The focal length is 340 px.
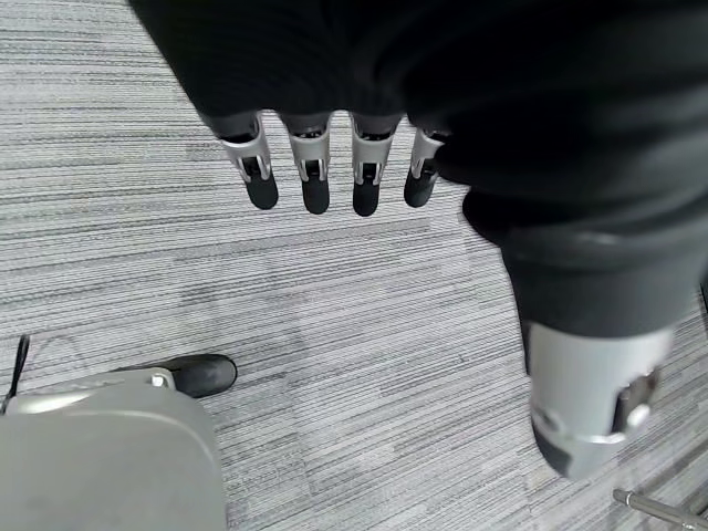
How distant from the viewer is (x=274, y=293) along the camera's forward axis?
62.1 centimetres

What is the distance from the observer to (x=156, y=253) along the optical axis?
22.10 inches

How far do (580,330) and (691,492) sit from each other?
146.1cm

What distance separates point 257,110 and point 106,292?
582 mm

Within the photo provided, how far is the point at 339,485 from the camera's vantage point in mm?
624

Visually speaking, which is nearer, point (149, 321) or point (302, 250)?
point (149, 321)

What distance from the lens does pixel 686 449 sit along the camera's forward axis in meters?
1.018

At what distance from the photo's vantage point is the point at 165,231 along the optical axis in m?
0.570

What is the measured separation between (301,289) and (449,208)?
1.285ft

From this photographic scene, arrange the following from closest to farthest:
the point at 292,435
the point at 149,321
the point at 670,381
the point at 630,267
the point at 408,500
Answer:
the point at 630,267, the point at 149,321, the point at 292,435, the point at 408,500, the point at 670,381

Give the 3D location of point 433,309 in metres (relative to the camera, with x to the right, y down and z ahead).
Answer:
(0.154, 0.052, 0.740)

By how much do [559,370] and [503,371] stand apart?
0.788 m

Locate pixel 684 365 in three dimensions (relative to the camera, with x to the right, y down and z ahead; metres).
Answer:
(0.993, 0.249, 1.061)

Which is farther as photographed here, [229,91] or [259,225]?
[259,225]

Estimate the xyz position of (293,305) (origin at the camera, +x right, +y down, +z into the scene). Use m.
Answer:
(-0.124, 0.038, 0.630)

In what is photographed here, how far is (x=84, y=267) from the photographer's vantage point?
526mm

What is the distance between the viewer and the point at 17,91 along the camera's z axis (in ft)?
1.706

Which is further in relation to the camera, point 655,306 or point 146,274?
point 146,274

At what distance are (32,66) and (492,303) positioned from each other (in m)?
0.943

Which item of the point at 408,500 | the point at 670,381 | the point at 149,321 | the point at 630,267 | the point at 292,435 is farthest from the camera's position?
the point at 670,381

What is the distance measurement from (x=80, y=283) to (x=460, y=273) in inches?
27.39

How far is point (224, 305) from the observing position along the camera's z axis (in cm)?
58.9

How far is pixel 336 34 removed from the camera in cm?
5.7
